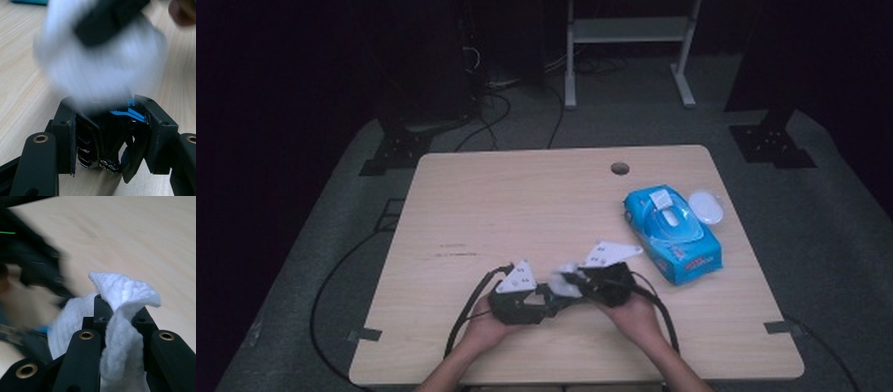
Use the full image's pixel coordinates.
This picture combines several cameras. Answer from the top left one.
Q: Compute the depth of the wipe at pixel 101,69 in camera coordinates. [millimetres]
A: 86 millimeters
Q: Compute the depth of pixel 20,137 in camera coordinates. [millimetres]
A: 136 millimeters
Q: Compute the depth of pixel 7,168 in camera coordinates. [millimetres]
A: 60 millimeters
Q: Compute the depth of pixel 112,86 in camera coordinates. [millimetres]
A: 91 millimeters
